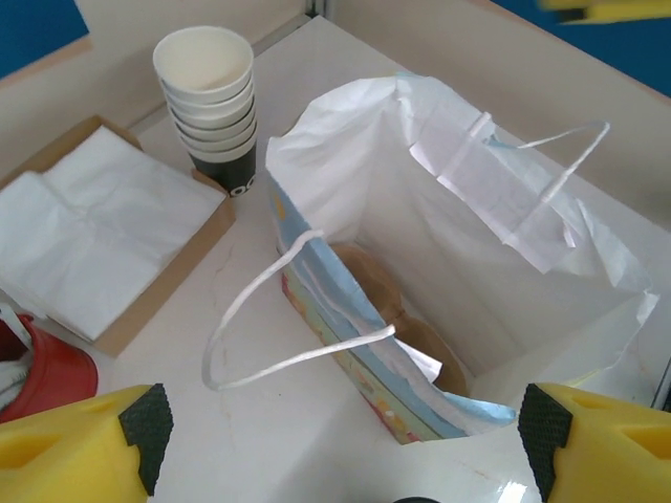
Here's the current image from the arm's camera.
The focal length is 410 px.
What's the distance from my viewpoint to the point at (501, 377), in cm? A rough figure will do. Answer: 37
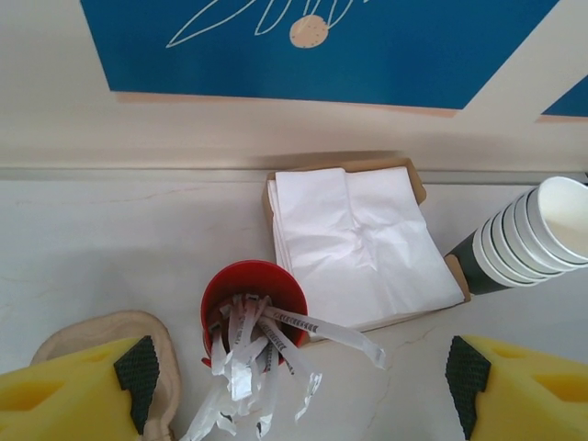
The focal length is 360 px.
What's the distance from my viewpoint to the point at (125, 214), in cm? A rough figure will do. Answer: 45
